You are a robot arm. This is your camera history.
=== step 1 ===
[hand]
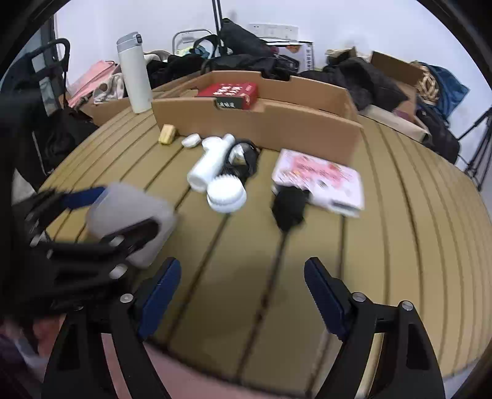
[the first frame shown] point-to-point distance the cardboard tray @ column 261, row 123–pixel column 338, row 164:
116 mm
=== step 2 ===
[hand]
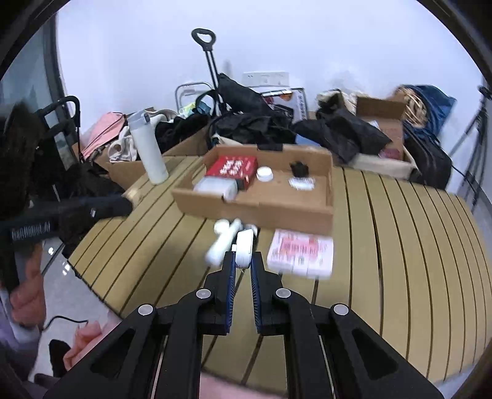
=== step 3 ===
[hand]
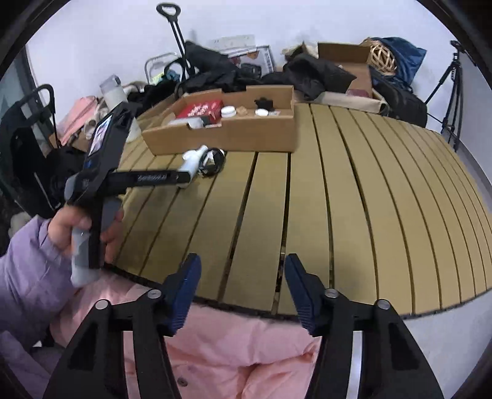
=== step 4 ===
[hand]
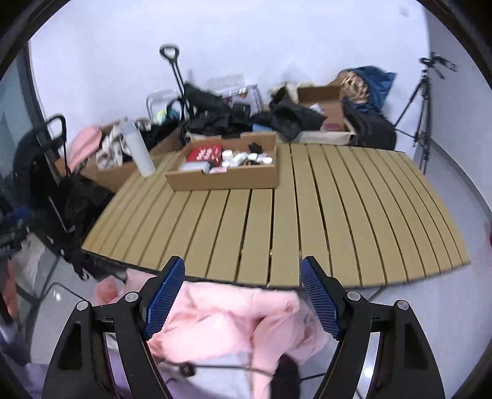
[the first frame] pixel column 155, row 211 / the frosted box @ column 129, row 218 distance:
25 mm
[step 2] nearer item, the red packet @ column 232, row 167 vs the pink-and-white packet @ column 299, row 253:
The pink-and-white packet
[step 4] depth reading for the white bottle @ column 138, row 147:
571 mm
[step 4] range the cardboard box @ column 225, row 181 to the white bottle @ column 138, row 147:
357 mm
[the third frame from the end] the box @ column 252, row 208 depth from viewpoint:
322 mm
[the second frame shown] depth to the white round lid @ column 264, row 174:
454 mm
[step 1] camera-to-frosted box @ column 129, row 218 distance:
144 mm
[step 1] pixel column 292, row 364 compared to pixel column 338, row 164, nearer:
Pixel column 292, row 364
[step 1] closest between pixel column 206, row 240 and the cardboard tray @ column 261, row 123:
Pixel column 206, row 240
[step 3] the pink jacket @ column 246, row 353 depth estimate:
140 mm
